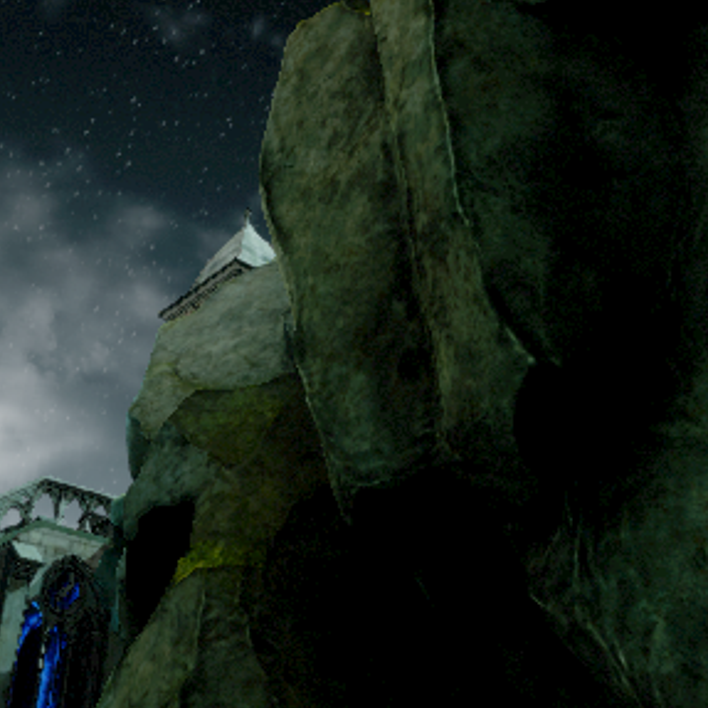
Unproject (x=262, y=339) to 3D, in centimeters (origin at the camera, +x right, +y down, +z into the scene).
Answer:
(-165, -32, 1387)

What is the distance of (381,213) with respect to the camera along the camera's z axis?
6.33 m

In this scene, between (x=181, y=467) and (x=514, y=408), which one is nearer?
(x=514, y=408)

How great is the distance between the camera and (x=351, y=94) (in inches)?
287

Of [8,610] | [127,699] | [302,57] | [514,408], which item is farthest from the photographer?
[8,610]

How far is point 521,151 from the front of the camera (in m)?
5.28

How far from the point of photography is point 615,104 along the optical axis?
5.58 m

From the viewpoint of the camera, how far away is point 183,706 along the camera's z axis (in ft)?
19.4

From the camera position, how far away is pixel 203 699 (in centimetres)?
593

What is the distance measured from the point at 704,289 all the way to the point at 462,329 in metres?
1.47

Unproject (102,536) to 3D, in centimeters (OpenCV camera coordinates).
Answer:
(-756, 530, 2375)

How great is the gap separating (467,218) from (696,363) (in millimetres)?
1579

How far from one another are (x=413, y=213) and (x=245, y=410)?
3974 millimetres

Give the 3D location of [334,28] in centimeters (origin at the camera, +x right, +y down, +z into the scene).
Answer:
(-21, -339, 783)

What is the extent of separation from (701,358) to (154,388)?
1044 centimetres

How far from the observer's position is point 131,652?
6710 mm

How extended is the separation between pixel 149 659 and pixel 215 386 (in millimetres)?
7179

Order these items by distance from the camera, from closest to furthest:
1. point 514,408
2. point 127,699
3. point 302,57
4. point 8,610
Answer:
point 514,408 → point 127,699 → point 302,57 → point 8,610

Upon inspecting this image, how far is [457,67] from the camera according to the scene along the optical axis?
5.69m

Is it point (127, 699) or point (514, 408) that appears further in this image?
point (127, 699)

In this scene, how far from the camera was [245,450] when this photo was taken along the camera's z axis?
27.0ft

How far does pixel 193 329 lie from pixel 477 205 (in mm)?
10334

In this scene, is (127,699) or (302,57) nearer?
(127,699)
